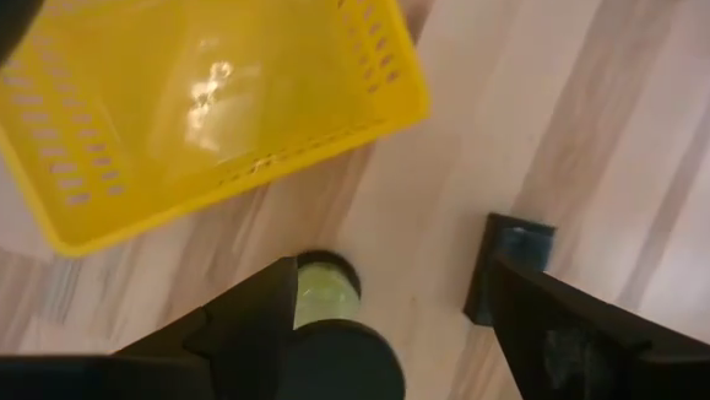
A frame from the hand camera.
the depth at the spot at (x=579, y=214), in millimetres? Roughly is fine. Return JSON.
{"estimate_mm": 231}
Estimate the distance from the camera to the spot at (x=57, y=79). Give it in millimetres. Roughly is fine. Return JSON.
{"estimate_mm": 173}
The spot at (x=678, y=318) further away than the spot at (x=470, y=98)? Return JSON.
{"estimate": true}
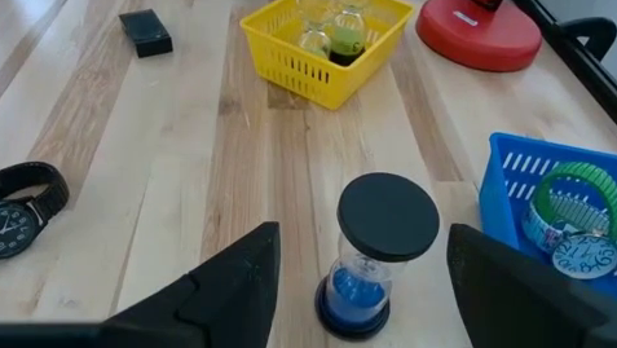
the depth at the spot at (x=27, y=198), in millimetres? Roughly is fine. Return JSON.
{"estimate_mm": 260}
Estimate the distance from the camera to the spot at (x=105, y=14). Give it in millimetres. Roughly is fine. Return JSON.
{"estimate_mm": 461}
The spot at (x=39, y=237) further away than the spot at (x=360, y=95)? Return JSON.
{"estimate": false}
